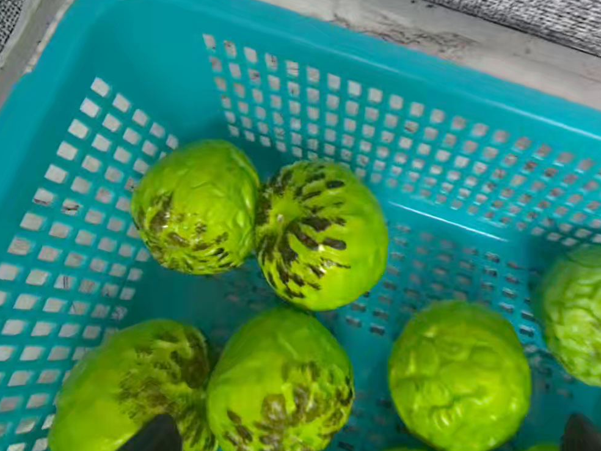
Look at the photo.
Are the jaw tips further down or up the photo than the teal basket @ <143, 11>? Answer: Down
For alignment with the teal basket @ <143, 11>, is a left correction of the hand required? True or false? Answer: True
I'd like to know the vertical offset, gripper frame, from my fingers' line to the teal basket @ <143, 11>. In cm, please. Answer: up: 7.6
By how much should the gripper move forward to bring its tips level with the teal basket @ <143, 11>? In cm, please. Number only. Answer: 14.1
